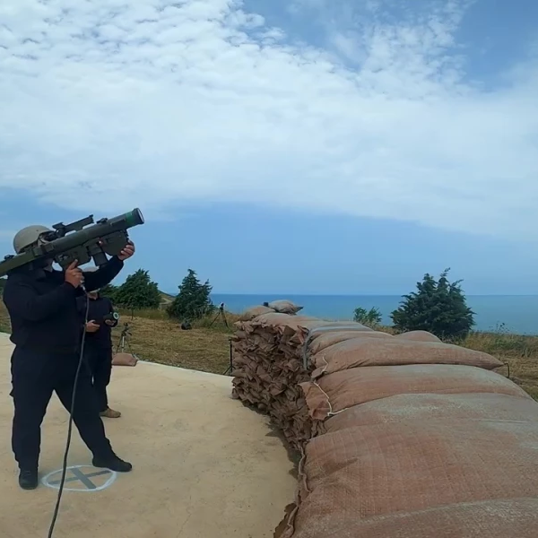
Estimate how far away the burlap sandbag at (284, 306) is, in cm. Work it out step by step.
Opposite edges: (266, 303), (302, 309)
Actual size: about 39.8 cm
Size in the image = sqrt((302 - 266)^2 + (309 - 303)^2) = 36 px
Focal length: about 620 px
Depth = focal length * actual size / size in the image = 620 * 39.8 / 36 = 685.4 cm
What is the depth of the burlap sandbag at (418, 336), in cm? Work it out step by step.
Opposite edges: (396, 337), (439, 339)
Actual size: about 32.1 cm
Size in the image = sqrt((439 - 396)^2 + (339 - 337)^2) = 43 px
Depth = focal length * actual size / size in the image = 620 * 32.1 / 43 = 462.8 cm
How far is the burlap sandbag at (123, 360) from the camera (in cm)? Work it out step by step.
Opposite edges: (112, 359), (137, 360)
Actual size: about 35.1 cm
Size in the image = sqrt((137 - 112)^2 + (360 - 359)^2) = 25 px
Depth = focal length * actual size / size in the image = 620 * 35.1 / 25 = 870.5 cm
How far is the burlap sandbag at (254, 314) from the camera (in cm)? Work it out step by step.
Opposite edges: (238, 320), (272, 309)
Actual size: about 37.6 cm
Size in the image = sqrt((272 - 238)^2 + (320 - 309)^2) = 36 px
Depth = focal length * actual size / size in the image = 620 * 37.6 / 36 = 647.6 cm
